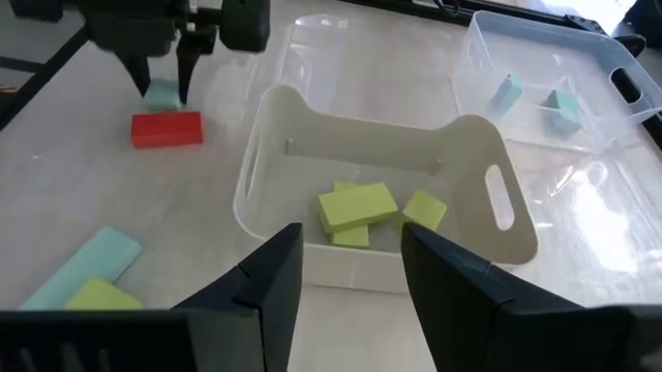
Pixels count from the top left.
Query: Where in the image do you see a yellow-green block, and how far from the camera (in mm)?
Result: (x=98, y=295), 203 mm
